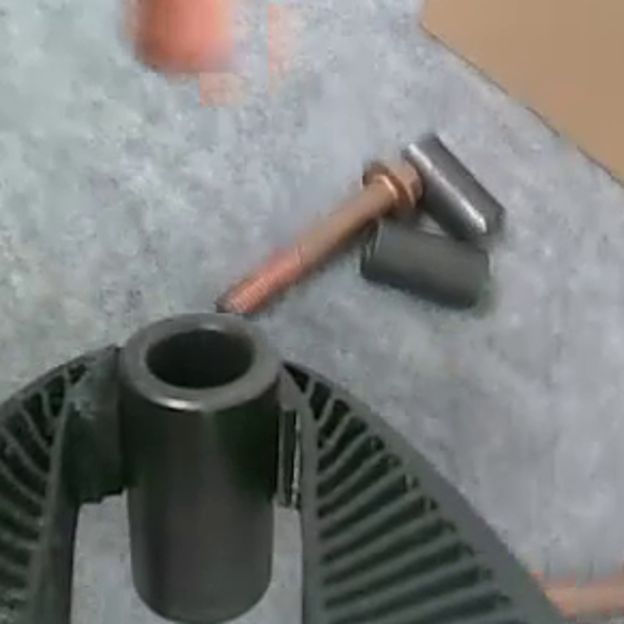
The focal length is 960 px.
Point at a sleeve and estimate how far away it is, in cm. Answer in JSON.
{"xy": [196, 520], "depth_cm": 12.0}
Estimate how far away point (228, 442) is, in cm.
11.3
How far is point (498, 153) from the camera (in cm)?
32.7
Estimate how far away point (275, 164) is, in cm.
30.5
